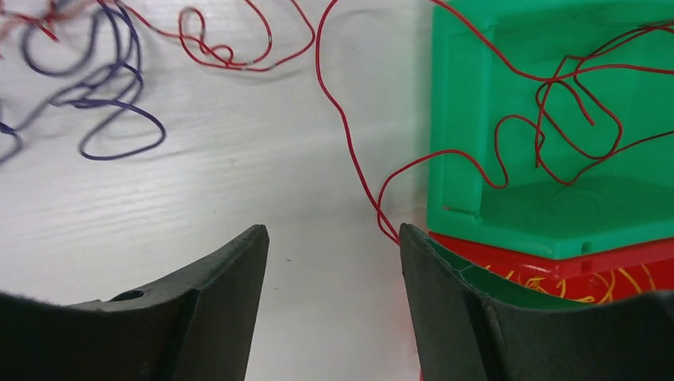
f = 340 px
Measured from the camera, the surface at x=124, y=147 is 18.1 cm away.
The depth gap between the surface at x=201, y=276 and the farther surface at x=532, y=30 is 12.1 cm.
In this photo, of the surface at x=107, y=355 and the surface at x=399, y=259, the one closer to the camera is the surface at x=107, y=355.
The surface at x=399, y=259 lies at a distance from the surface at x=201, y=276 of about 17.1 cm.
